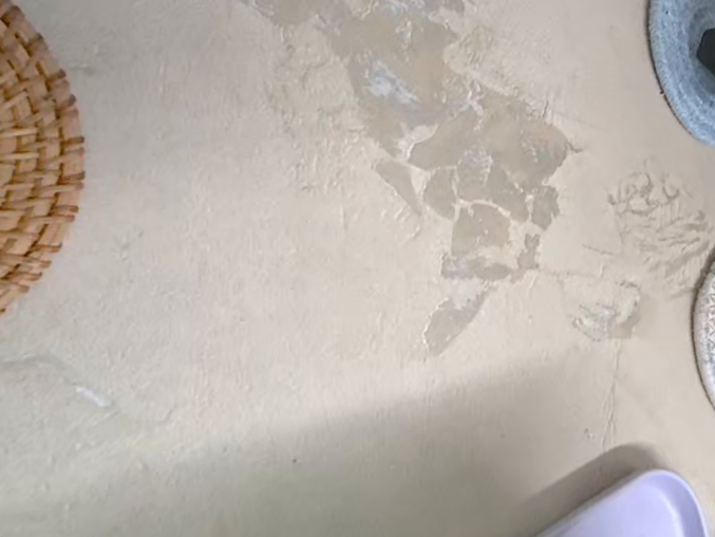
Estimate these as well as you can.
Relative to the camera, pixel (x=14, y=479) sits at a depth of 223 millimeters.
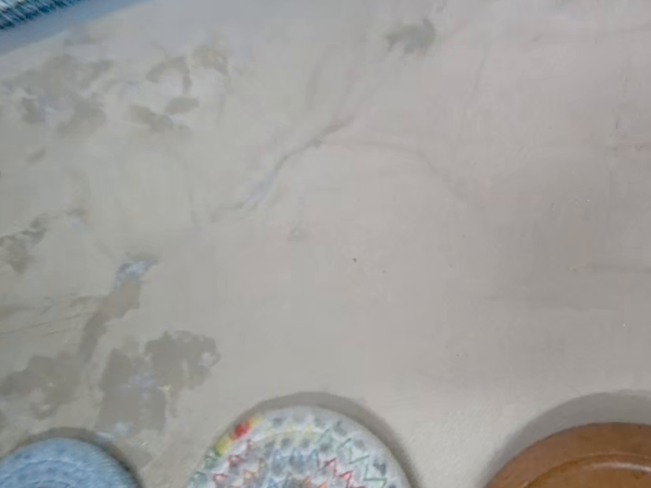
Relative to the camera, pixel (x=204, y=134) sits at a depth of 280 millimeters.
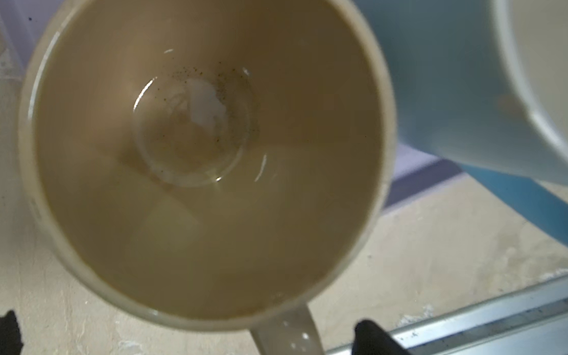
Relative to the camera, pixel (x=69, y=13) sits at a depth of 60 millimeters.
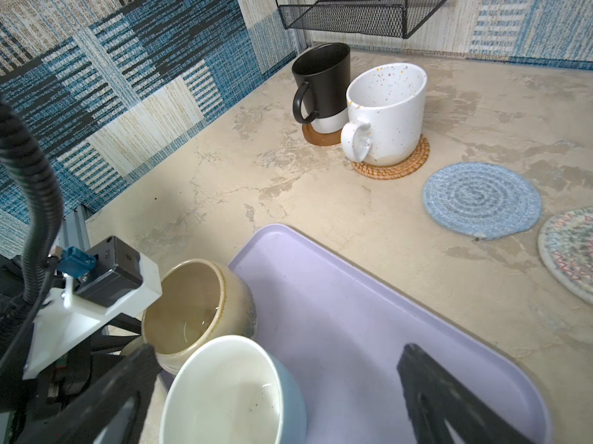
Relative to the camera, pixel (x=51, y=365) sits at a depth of 155 millimeters.
